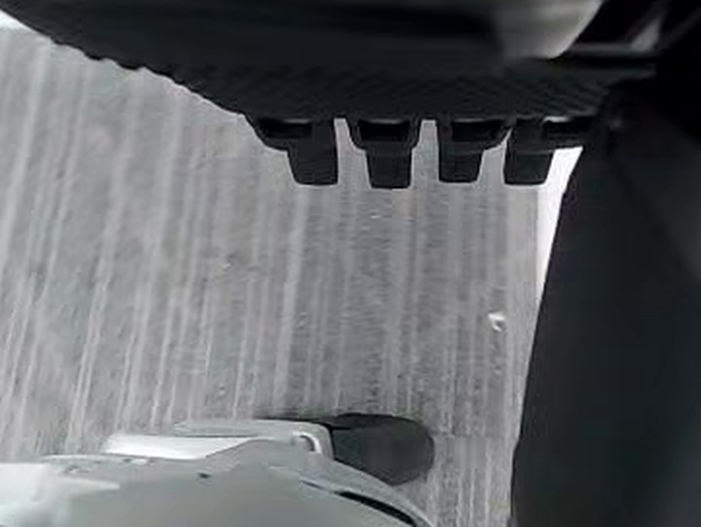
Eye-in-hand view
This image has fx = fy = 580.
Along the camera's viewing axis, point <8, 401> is 24.7 inches out.
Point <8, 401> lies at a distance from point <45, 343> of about 2.6 inches.
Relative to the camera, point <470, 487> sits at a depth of 22.5 inches.
